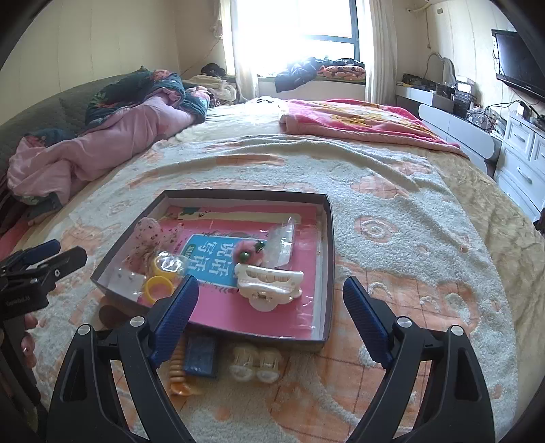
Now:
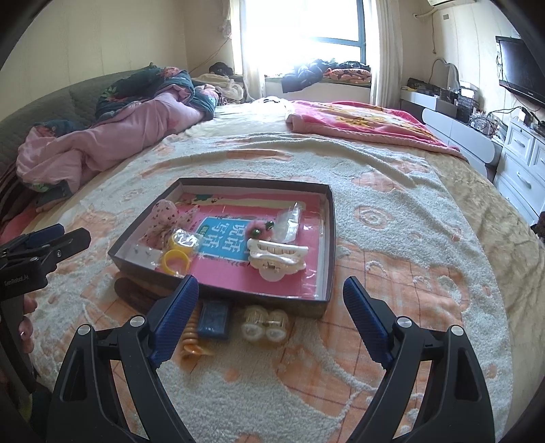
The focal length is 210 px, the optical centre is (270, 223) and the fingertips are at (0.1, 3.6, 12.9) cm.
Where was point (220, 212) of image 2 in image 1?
[207, 229]
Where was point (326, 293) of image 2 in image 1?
[323, 328]
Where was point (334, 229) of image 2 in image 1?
[332, 246]
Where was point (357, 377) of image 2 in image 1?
[357, 414]
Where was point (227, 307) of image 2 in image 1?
[214, 345]
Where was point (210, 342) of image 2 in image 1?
[198, 381]
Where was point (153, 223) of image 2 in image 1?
[136, 243]
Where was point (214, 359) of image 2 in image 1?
[203, 397]
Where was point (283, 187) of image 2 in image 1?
[276, 198]
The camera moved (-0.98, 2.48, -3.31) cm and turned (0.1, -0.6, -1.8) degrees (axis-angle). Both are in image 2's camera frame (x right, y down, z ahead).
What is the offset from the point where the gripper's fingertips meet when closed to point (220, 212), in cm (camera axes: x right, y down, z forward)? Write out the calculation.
Match in image 1: (207, 229)
Lens distortion: small
With the camera's turn undone = (207, 229) rotated by (-0.1, 0.6, 1.8) degrees = (209, 227)
Parallax in y = 227 - 212 = 15 px
Pixels from centre = 227 - 223 = 4 px
Depth = (focal length * move down - pixels from centre * move ahead) / parallax = (210 * 2.48 - 4 * (-3.31)) / 15 = (520.8 - (-13.24)) / 15 = 534.04 / 15 = 35.6 cm
Right of the camera ~ -8.7 cm
Down from the camera ~ -1.9 cm
Offset = (right, down, depth) - fingertips = (-8.7, -1.9, 35.6) - (0.1, 3.6, 12.9) = (-8.8, -5.5, 22.7) cm
Between the fingers? no
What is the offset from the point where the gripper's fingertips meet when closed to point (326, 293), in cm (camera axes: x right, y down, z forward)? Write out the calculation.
Match in image 1: (323, 328)
Lens distortion: too large to triangulate
Estimated depth ~ 20.2 cm
Right of the camera ~ 5.7 cm
Down from the camera ~ 7.2 cm
Offset = (right, down, depth) - fingertips = (5.7, 7.2, 20.2) - (0.1, 3.6, 12.9) = (5.6, 3.6, 7.3) cm
Between the fingers? no
